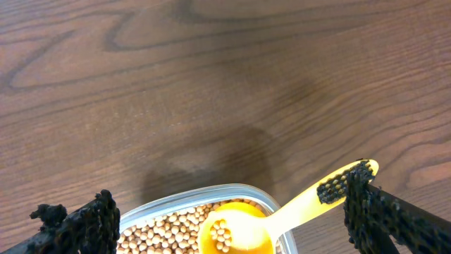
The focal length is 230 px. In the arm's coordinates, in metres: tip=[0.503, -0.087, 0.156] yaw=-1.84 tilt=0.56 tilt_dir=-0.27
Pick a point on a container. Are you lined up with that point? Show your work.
Container: at (212, 194)
Going straight down, the gripper lands at: (224, 184)
Offset right in the image ≈ -0.009 m
Offset up in the image ≈ -0.008 m
Image right, in the arm's axes = (cos(yaw), sin(yaw)) = (cos(-1.84), sin(-1.84)) = (-0.266, -0.964)
Image up, in the arm's axes = (-sin(yaw), cos(yaw)) = (0.964, -0.266)
Move = offset right × image right + offset up × image up = -0.009 × (-0.266, -0.964) + (-0.008) × (0.964, -0.266) = (-0.005, 0.011) m
Target = tip + move = (0.503, -0.087) + (-0.005, 0.011) = (0.498, -0.076) m
Distance to move = √((-0.005)² + 0.011²) = 0.012 m
Lined up (within 0.02 m)? 0.012 < 0.02, so yes
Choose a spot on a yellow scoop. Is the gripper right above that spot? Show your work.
Yellow scoop: at (256, 229)
Going straight down, the gripper lands at: (224, 184)
Offset right in the image ≈ 0.025 m
Offset up in the image ≈ -0.035 m
Image right, in the arm's axes = (cos(yaw), sin(yaw)) = (cos(-1.84), sin(-1.84)) = (-0.266, -0.964)
Image up, in the arm's axes = (-sin(yaw), cos(yaw)) = (0.964, -0.266)
Move = offset right × image right + offset up × image up = 0.025 × (-0.266, -0.964) + (-0.035) × (0.964, -0.266) = (-0.040, -0.015) m
Target = tip + move = (0.503, -0.087) + (-0.040, -0.015) = (0.463, -0.102) m
Distance to move = √((-0.040)² + (-0.015)²) = 0.043 m
Lined up (within 0.02 m)? 0.043 ≥ 0.02, so no
